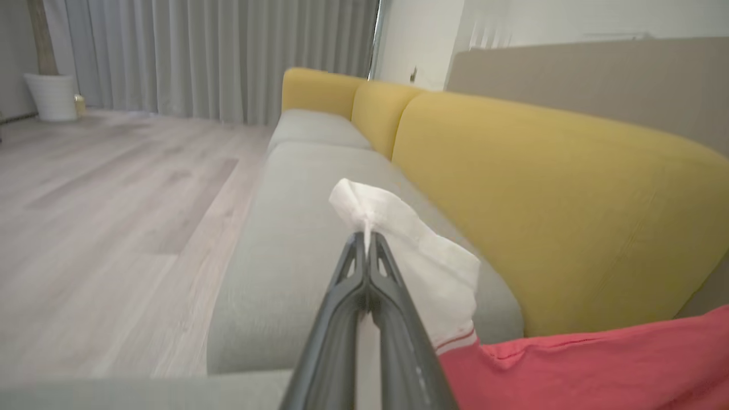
camera depth of point column 195, row 245:
107.7cm
depth at point column 275, row 240:
55.2cm
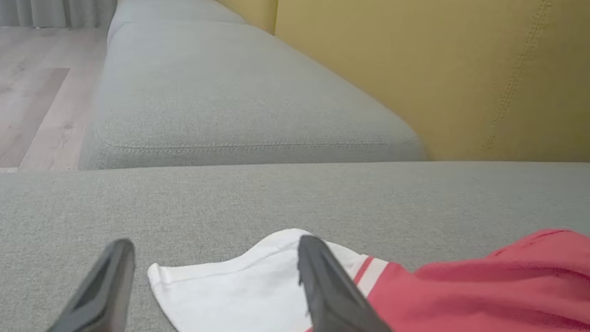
camera depth of point column 137, row 99:
67.5cm
depth at point column 203, row 299:
24.7cm
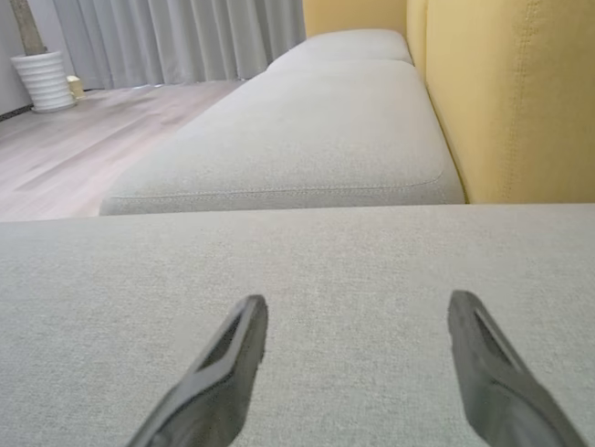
camera depth of point column 360, row 284:
32.0cm
depth at point column 70, row 160:
220.4cm
